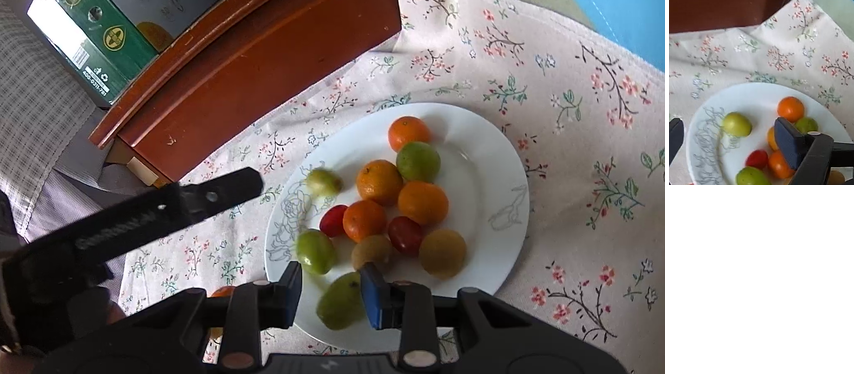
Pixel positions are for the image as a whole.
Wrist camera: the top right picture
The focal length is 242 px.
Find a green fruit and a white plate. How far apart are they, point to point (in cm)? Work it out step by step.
Green fruit: at (737, 124), depth ≈ 24.5 cm
White plate: at (762, 97), depth ≈ 30.0 cm
Difference across the image ≈ 3.9 cm
Depth difference = 30.0 − 24.5 = 5.5 cm
Total distance = √(difference across the image² + depth difference²) = √(3.9² + 5.5²) = 6.7 cm
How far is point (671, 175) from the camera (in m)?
0.203
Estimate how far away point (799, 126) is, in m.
0.252
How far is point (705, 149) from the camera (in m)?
0.221
